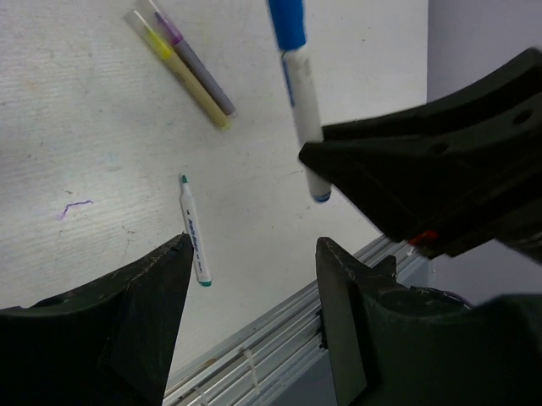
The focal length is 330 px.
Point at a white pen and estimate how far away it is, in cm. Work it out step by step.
Position in the image: (187, 199)
Edges: (181, 177), (205, 286)
Span in the image = √((205 - 181)² + (286 - 177)²) = 112 px
Actual span ≈ 11.0 cm
Distance from the camera = focal length × actual span / span in the image = 330 × 11.0 / 112 = 32.4 cm
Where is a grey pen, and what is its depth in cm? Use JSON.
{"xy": [174, 35], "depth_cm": 26.3}
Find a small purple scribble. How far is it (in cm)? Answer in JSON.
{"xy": [89, 202], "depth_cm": 25.1}
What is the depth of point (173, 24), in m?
0.261
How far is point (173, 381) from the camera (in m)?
0.333
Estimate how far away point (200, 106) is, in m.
0.298
